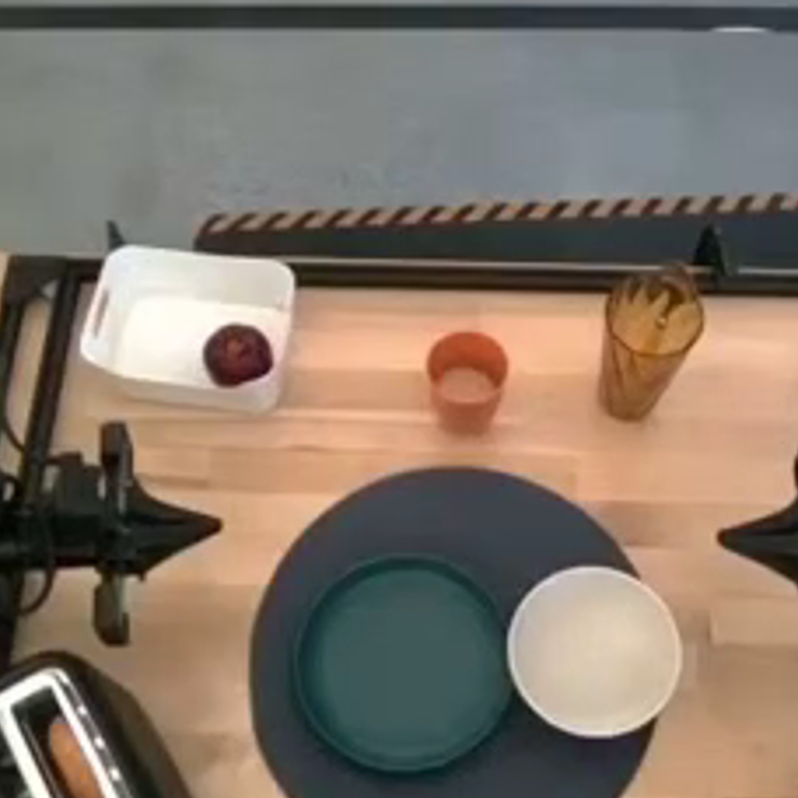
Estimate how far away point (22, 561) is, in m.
0.88
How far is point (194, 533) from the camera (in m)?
0.90
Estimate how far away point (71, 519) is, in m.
0.83
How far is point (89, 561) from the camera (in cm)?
88.6
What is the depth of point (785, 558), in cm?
90.6
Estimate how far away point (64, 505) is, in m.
0.82
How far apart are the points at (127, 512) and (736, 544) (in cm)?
49.4
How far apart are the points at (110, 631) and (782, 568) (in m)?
0.53
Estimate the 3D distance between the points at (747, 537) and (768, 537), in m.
0.02
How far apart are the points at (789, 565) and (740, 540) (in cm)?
4.7
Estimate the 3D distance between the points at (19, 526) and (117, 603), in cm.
10.4
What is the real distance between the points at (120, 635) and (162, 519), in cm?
10.3
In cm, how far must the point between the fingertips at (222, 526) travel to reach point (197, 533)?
2.3
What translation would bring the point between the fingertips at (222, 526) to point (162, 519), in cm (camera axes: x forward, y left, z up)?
-1.2, 4.6, 0.6
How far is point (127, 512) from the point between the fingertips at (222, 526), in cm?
7.6
